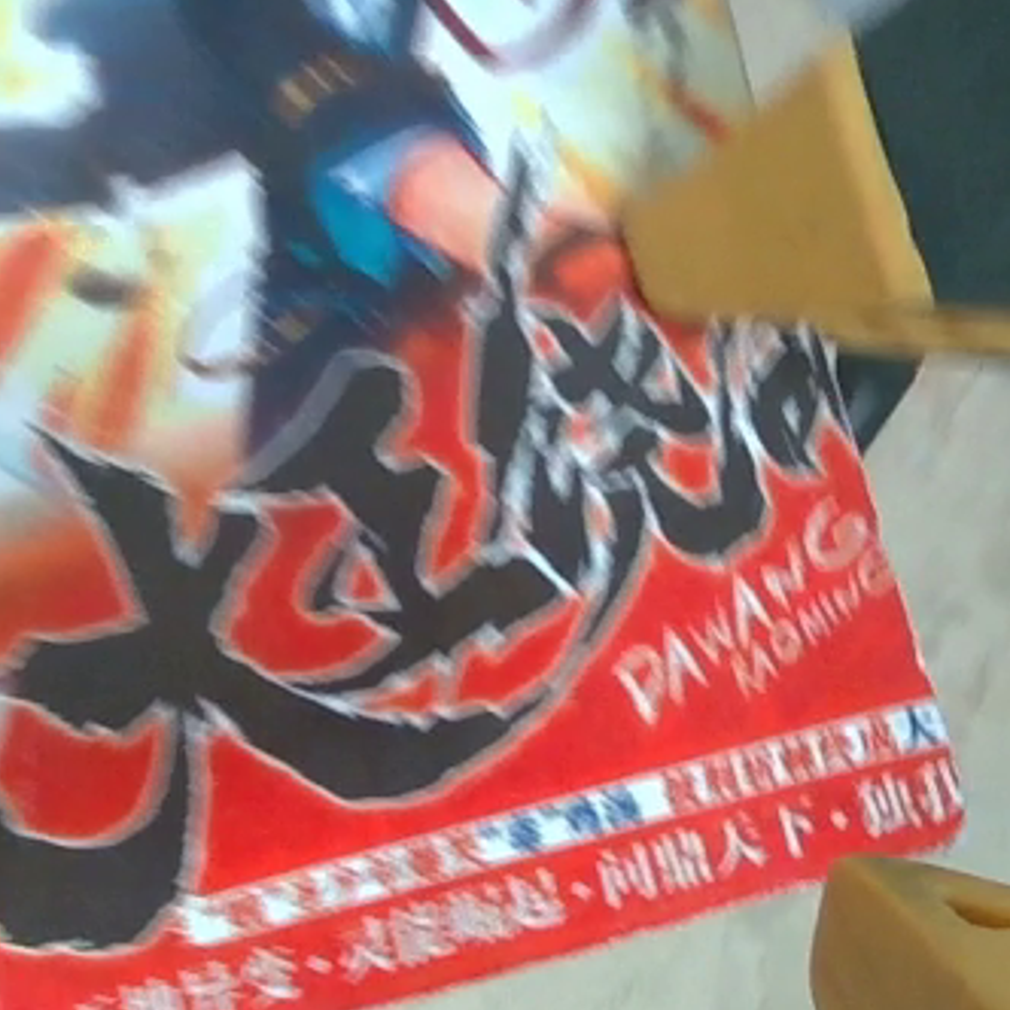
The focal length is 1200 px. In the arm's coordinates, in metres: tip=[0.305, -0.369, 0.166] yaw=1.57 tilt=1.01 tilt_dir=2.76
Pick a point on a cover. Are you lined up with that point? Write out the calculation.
Cover: at (330, 433)
Going straight down, the gripper lands at: (98, 985)
Offset right in the image ≈ 0.014 m
Offset up in the image ≈ 0.069 m
Image right, in the arm's axes = (cos(yaw), sin(yaw)) = (cos(1.57), sin(1.57)) = (0.001, 1.000)
Image up, in the arm's axes = (-sin(yaw), cos(yaw)) = (-1.000, 0.001)
Move = offset right * image right + offset up * image up = 0.014 * (0.001, 1.000) + 0.069 * (-1.000, 0.001) = (-0.069, 0.014) m
New position = tip + move = (0.305, -0.369) + (-0.069, 0.014) = (0.236, -0.355) m
Distance to move = sqrt((-0.069)^2 + 0.014^2) = 0.070 m
Lined up (within 0.02 m)? 0.070 >= 0.02, so no
